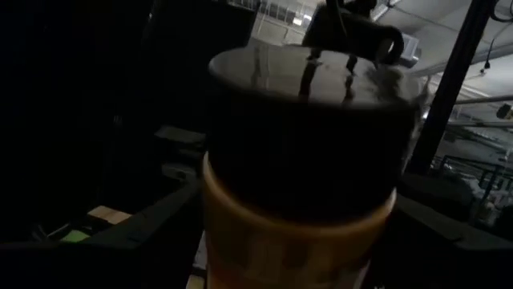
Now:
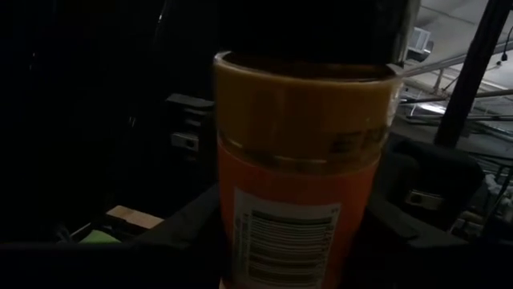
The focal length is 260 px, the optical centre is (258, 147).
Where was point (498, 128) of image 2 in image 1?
[483, 135]
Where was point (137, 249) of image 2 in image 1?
on the gripper
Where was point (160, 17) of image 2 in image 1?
[150, 15]
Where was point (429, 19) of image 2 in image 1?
[417, 27]
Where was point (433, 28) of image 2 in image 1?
[421, 35]
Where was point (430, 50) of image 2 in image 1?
[419, 57]
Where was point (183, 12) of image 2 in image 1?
[173, 12]
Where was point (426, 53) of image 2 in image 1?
[414, 60]
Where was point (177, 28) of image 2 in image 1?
[167, 28]
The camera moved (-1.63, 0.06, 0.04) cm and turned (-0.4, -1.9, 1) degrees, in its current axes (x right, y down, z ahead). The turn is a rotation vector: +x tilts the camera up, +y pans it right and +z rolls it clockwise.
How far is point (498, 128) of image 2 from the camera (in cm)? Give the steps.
Match in image 1: (483, 135)
Lens distortion: small
With the camera's turn undone = (483, 135) rotated by (0.4, 1.9, -1) degrees = (498, 129)
Disparity in y = 129 - 128 = 1 px, too small to triangulate
Depth by eye ≈ 386.3 cm
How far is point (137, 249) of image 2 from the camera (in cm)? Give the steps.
Match in image 1: it moves with the camera, so can't triangulate
Depth by eye ≈ 3.5 cm
